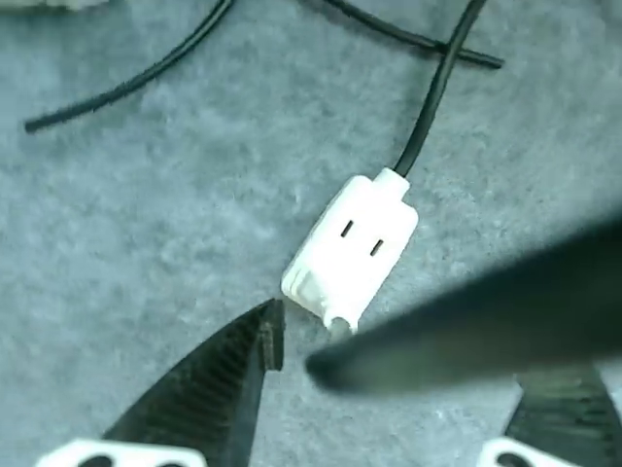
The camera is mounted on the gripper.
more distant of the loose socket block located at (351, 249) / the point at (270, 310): the loose socket block located at (351, 249)
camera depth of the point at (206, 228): 0.168 m
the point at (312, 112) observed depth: 0.166 m
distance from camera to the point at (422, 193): 0.172 m
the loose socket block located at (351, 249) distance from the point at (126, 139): 0.092 m
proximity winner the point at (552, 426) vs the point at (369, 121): the point at (552, 426)
